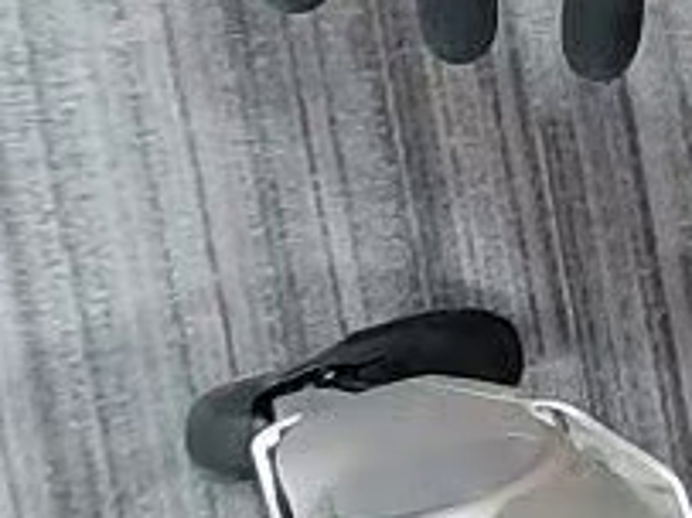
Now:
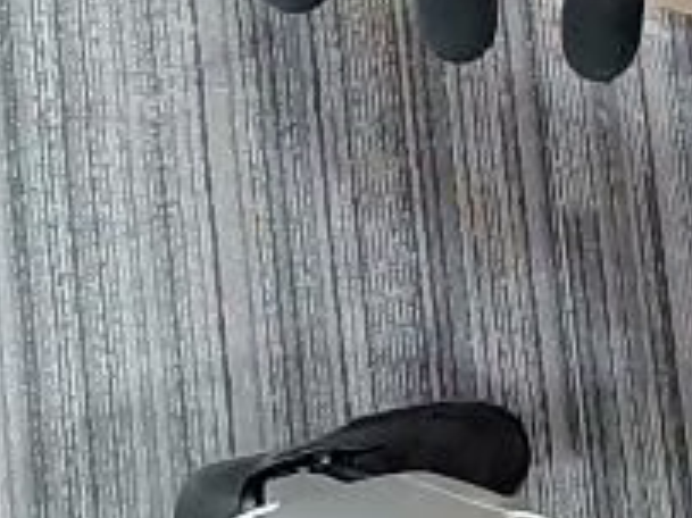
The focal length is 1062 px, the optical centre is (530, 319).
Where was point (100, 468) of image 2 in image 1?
[106, 401]
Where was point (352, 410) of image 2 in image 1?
[348, 325]
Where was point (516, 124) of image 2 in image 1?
hidden
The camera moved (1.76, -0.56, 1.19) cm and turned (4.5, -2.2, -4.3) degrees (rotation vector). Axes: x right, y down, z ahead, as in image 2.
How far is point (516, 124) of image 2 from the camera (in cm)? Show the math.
In image 1: hidden, so can't triangulate
Estimated depth ≈ 59.8 cm
